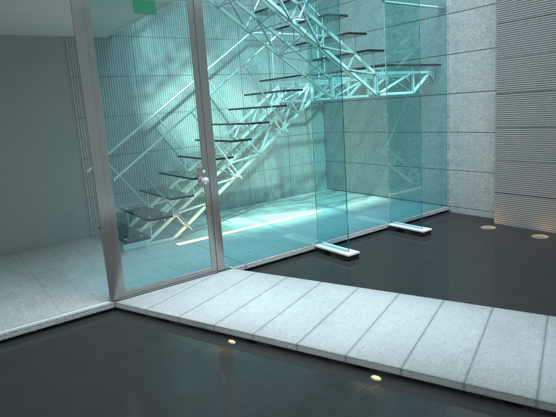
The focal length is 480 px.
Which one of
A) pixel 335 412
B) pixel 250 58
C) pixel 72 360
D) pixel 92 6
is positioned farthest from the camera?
pixel 250 58

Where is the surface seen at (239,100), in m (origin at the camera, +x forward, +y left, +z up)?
(3.60, 0.29, 0.69)

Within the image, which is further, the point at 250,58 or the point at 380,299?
the point at 250,58

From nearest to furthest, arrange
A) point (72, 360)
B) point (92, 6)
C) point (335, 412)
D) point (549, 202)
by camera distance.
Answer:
point (335, 412)
point (72, 360)
point (92, 6)
point (549, 202)

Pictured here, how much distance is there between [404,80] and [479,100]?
99 centimetres

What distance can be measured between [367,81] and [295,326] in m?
2.55

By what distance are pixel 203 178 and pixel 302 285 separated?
1033 mm

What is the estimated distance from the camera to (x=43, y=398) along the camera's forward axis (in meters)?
2.23

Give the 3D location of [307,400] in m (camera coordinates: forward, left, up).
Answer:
(2.08, -0.13, -0.90)

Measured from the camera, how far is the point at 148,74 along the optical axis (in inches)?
125

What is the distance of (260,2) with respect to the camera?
362 cm

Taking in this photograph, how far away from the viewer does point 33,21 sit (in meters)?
3.90

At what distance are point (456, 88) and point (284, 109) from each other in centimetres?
218

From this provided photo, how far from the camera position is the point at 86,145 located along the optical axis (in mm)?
4874

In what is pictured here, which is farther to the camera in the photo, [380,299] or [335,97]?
[335,97]

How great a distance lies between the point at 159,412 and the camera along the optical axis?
6.77 feet

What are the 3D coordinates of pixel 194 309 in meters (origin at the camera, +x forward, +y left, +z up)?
(2.97, 0.52, -0.73)

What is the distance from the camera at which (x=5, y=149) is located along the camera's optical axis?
446 centimetres

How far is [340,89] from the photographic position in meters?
3.70

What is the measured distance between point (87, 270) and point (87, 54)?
1.80 m

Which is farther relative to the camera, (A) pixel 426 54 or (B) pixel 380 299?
(A) pixel 426 54

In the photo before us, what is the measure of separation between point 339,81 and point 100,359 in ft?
8.25

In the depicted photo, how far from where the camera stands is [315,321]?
270cm
